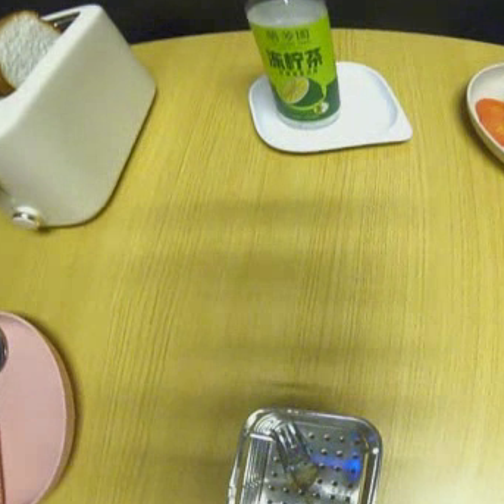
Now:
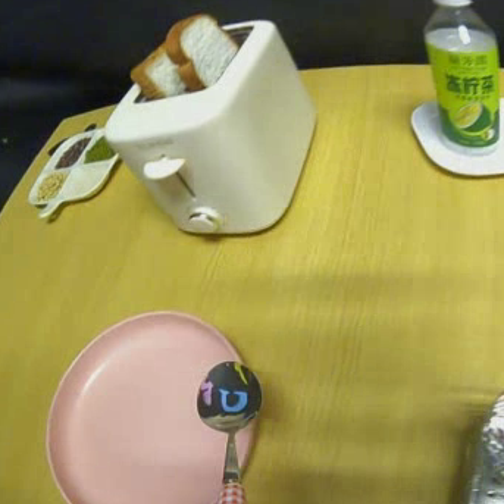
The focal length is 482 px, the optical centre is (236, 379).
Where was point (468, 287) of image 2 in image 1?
[278, 275]
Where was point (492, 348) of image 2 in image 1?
[299, 339]
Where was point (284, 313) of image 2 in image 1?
[101, 307]
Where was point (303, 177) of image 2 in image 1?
[132, 159]
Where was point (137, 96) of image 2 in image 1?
out of view
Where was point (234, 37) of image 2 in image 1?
[57, 28]
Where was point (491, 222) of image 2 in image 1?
[313, 203]
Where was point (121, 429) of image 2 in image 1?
out of view
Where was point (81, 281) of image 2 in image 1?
out of view
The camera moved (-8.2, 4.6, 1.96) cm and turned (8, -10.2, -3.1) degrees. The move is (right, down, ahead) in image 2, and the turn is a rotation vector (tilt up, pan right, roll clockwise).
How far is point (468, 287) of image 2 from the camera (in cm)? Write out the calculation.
Same point in image 1: (278, 275)
Lens distortion: too large to triangulate
Depth by eye ≈ 34.7 cm
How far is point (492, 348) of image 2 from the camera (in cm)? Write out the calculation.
Same point in image 1: (299, 339)
Lens distortion: too large to triangulate
Depth by eye ≈ 32.2 cm
